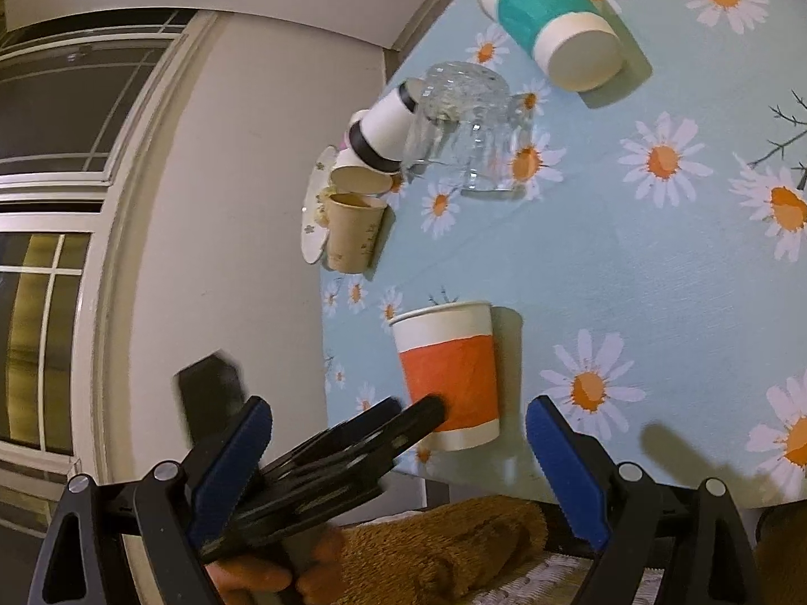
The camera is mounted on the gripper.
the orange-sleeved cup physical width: 6 cm
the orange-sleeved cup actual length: 9 cm
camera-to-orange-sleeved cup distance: 21 cm
